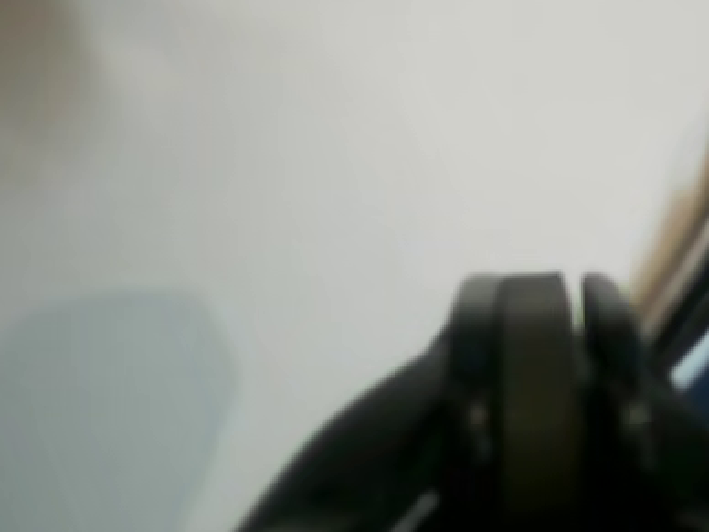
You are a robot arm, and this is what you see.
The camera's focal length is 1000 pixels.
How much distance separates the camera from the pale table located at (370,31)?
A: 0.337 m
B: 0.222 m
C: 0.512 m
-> B
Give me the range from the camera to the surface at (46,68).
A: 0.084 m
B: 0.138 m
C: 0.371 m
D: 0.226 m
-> D
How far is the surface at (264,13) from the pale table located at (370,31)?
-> 0.022 m
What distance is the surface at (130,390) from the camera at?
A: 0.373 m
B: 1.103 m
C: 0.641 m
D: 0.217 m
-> D
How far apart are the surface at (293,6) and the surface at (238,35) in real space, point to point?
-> 0.013 m
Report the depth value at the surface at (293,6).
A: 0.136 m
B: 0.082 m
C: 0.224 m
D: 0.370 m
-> C
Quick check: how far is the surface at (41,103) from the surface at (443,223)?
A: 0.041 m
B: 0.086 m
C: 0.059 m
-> B
